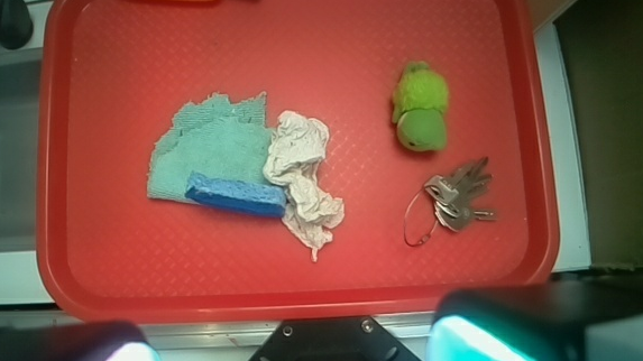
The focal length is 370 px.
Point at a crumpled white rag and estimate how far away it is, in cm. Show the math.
Position in the image: (301, 175)
Edge pixels: (287, 110), (317, 256)
Apparent size = √((317 − 287)² + (256 − 110)²) = 149 px
Actual size ≈ 11.4 cm
Distance = focal length × actual size / apparent size = 370 × 11.4 / 149 = 28.3 cm
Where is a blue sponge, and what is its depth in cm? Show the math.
Position in the image: (236, 195)
Edge pixels: (187, 187), (285, 203)
Apparent size = √((285 − 187)² + (203 − 187)²) = 99 px
Actual size ≈ 7.0 cm
Distance = focal length × actual size / apparent size = 370 × 7.0 / 99 = 26.2 cm
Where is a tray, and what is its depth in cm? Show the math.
Position in the image: (340, 63)
Edge pixels: (39, 145), (545, 125)
Apparent size = √((545 − 39)² + (145 − 125)²) = 506 px
Actual size ≈ 40.6 cm
Distance = focal length × actual size / apparent size = 370 × 40.6 / 506 = 29.7 cm
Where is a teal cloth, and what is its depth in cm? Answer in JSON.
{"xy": [205, 147], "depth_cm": 29.4}
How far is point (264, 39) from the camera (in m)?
0.309
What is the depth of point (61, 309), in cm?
29.0
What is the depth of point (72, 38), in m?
0.308
